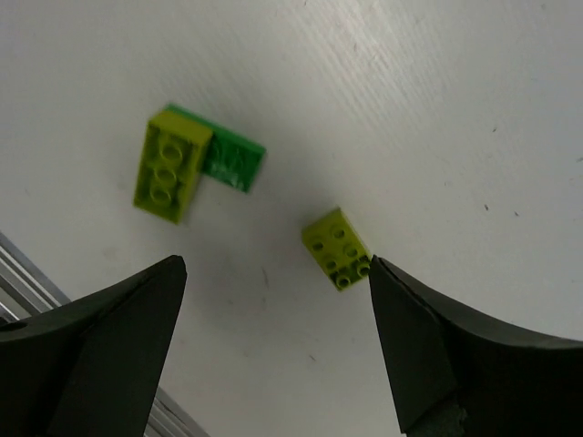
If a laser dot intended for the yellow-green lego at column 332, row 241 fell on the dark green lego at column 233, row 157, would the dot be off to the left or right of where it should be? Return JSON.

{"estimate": "left"}

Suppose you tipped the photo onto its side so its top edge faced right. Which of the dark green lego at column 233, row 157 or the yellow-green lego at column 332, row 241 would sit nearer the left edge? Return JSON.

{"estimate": "the yellow-green lego"}

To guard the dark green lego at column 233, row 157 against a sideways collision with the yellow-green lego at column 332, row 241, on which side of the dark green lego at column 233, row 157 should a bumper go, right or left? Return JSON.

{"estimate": "right"}

